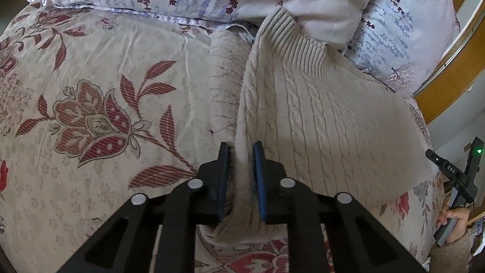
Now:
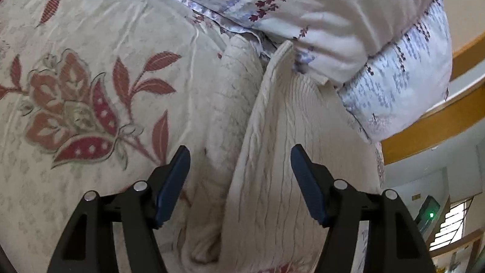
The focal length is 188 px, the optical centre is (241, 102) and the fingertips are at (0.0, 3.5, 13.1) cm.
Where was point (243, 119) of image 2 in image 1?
[237, 91]
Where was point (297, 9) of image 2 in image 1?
out of view
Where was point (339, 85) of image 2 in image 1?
[343, 48]
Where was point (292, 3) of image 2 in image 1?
out of view
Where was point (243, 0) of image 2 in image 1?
out of view
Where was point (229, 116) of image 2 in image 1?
[223, 91]
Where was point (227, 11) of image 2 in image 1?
[205, 13]
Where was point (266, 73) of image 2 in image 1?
[252, 49]
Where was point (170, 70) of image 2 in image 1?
[168, 74]
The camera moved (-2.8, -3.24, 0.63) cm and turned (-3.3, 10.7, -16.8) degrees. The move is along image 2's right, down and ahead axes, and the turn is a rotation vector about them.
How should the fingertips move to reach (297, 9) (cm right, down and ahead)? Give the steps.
Same point in image 1: out of view, so can't triangulate
Depth by eye ~ 16.3 cm
Right of the camera ~ 5.5 cm
Down from the camera ~ -9.2 cm
Offset = (right, down, depth) - fingertips = (5.5, -9.2, 16.3) - (0.0, 3.5, 13.1) = (5.5, -12.7, 3.2) cm
Is that point where the fingertips would close? no
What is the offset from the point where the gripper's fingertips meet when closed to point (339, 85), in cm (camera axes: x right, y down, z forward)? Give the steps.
Same point in image 1: (343, 48)
Lens distortion: too large to triangulate
Depth by eye ~ 28.6 cm
Right of the camera ~ 16.5 cm
Down from the camera ~ -2.9 cm
Offset = (right, down, depth) - fingertips = (16.5, -2.9, 28.6) - (0.0, 3.5, 13.1) = (16.5, -6.4, 15.5) cm
Is that point where the fingertips would close? no
